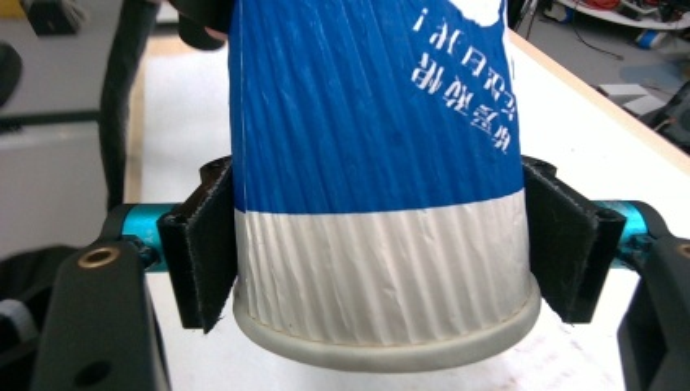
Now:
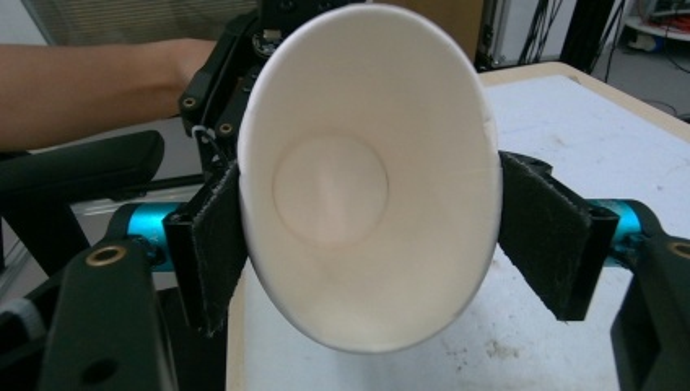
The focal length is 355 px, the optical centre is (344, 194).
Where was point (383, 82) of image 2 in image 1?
out of view
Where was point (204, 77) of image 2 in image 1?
moved
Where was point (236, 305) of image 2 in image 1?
hidden
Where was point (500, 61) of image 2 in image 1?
hidden
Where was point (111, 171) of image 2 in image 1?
out of view
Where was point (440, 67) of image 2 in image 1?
out of view
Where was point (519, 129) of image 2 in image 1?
hidden
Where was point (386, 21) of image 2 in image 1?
out of view
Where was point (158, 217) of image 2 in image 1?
on the gripper
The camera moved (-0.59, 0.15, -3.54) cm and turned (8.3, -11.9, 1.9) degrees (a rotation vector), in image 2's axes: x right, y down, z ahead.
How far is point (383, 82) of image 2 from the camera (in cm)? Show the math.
Same point in image 1: out of view, so can't triangulate
Estimated depth ≈ 11.3 cm
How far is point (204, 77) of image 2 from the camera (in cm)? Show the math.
Same point in image 1: it moved, so can't triangulate
Estimated depth ≈ 16.7 cm
